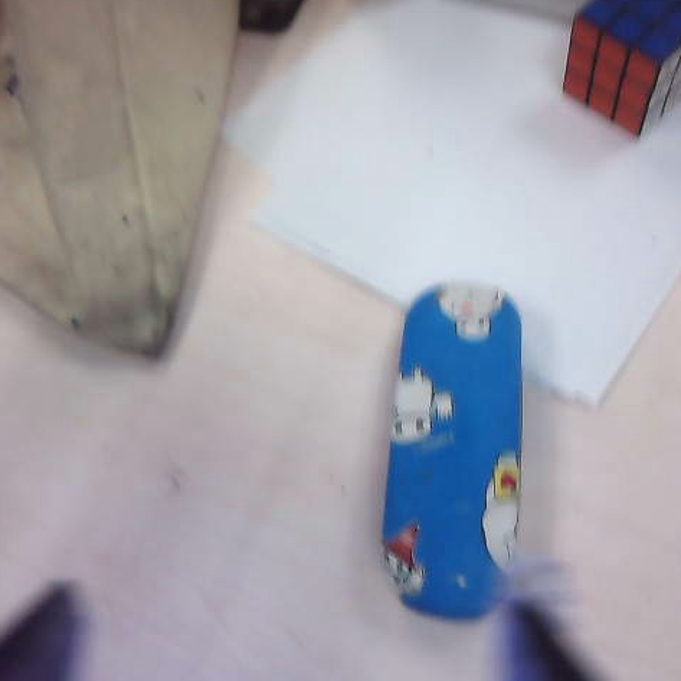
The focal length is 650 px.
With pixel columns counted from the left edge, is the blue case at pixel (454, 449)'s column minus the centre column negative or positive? positive
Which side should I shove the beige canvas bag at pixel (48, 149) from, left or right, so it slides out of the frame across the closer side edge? right
